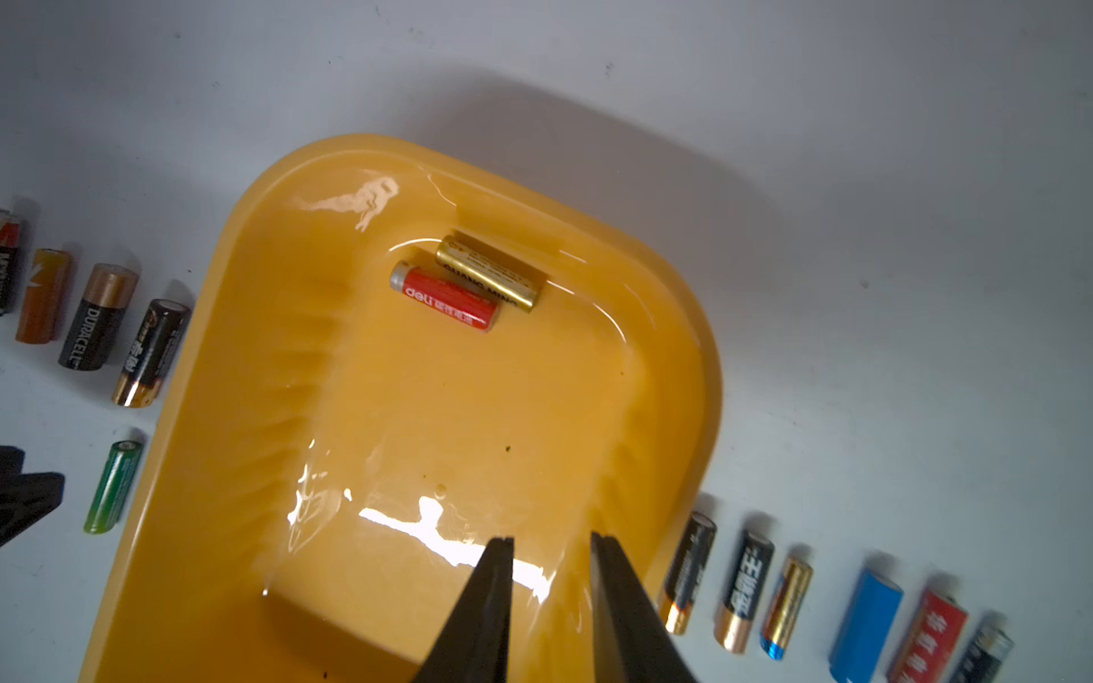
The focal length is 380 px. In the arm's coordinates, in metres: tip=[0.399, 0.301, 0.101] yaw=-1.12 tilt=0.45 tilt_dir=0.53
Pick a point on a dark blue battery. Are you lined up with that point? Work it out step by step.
Dark blue battery: at (859, 644)
Where the gripper would land: (553, 453)
Gap right in the image ≈ 0.136 m
Gap up in the image ≈ -0.076 m
Image right, in the arm's axes = (cos(yaw), sin(yaw)) = (cos(-1.12), sin(-1.12)) = (0.436, -0.900)
Image up, in the arm's axes = (-sin(yaw), cos(yaw)) = (0.900, 0.436)
Move = gap right × image right + gap up × image up = 0.136 × (0.436, -0.900) + (-0.076) × (0.900, 0.436) = (-0.009, -0.156) m
Goal = tip + move = (0.399, 0.301) + (-0.009, -0.156) = (0.390, 0.145) m
Distance to move = √((-0.009)² + (-0.156)²) = 0.156 m
Lined up (within 0.02 m)? 0.156 ≥ 0.02, so no
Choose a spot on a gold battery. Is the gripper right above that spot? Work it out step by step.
Gold battery: at (457, 257)
Where the gripper would land: (553, 453)
Gap right in the image ≈ -0.042 m
Gap up in the image ≈ 0.081 m
Image right, in the arm's axes = (cos(yaw), sin(yaw)) = (cos(-1.12), sin(-1.12)) = (0.436, -0.900)
Image up, in the arm's axes = (-sin(yaw), cos(yaw)) = (0.900, 0.436)
Move = gap right × image right + gap up × image up = -0.042 × (0.436, -0.900) + 0.081 × (0.900, 0.436) = (0.055, 0.073) m
Goal = tip + move = (0.399, 0.301) + (0.055, 0.073) = (0.454, 0.374) m
Distance to move = √(0.055² + 0.073²) = 0.091 m
Lined up (within 0.02 m)? 0.091 ≥ 0.02, so no
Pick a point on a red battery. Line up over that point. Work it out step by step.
Red battery: at (939, 620)
Where the gripper would land: (553, 453)
Gap right in the image ≈ 0.171 m
Gap up in the image ≈ -0.065 m
Image right, in the arm's axes = (cos(yaw), sin(yaw)) = (cos(-1.12), sin(-1.12)) = (0.436, -0.900)
Image up, in the arm's axes = (-sin(yaw), cos(yaw)) = (0.900, 0.436)
Move = gap right × image right + gap up × image up = 0.171 × (0.436, -0.900) + (-0.065) × (0.900, 0.436) = (0.016, -0.182) m
Goal = tip + move = (0.399, 0.301) + (0.016, -0.182) = (0.415, 0.119) m
Distance to move = √(0.016² + (-0.182)²) = 0.183 m
Lined up before the move (within 0.02 m)? 0.183 ≥ 0.02, so no
